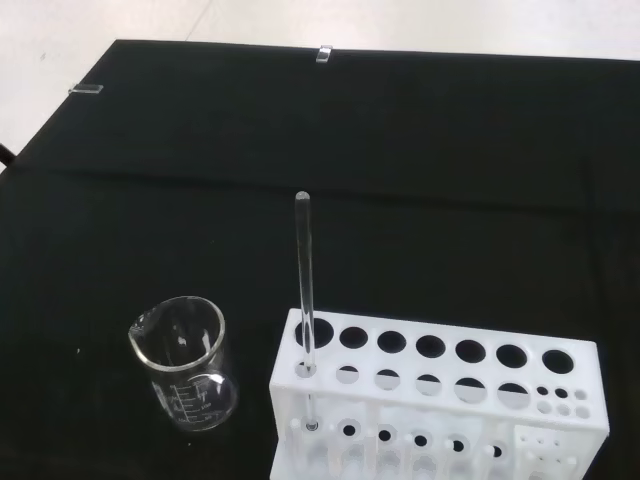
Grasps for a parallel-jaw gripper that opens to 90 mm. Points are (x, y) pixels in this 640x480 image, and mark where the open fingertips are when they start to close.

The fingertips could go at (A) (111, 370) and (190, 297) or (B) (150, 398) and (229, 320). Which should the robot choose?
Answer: B

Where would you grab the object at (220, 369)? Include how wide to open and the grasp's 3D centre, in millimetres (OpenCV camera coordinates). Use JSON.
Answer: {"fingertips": [[128, 377], [242, 333]], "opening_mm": 90, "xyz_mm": [-105, 89, 475]}

